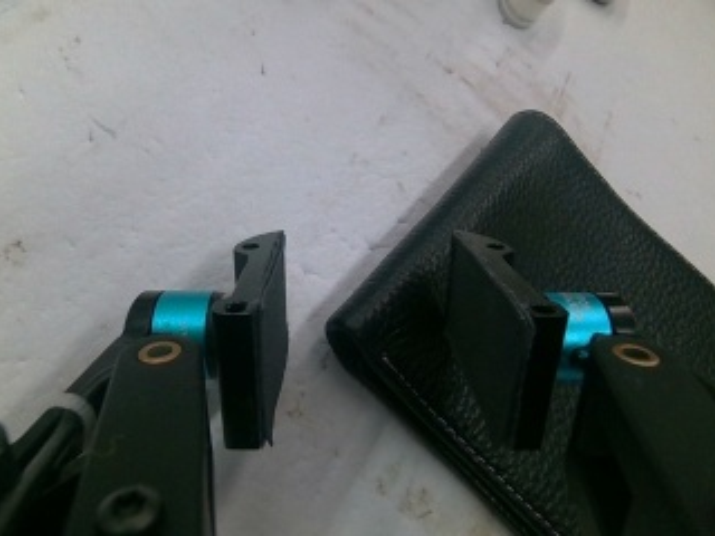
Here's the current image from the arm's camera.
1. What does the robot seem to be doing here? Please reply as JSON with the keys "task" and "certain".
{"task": "reaching toward a dark leather item with an open gripper, perhaps to pick it up", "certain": false}
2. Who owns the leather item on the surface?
Can't tell from the photo.
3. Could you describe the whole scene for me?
Two black gripper jaws with bright blue joints are held open above a white, somewhat scuffed surface. A dark, stitched leather item that looks like a wallet lies on the right, partly behind one of the jaws. A small part of a pale object shows at the top edge.
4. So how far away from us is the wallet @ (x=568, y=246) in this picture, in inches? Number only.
5.3
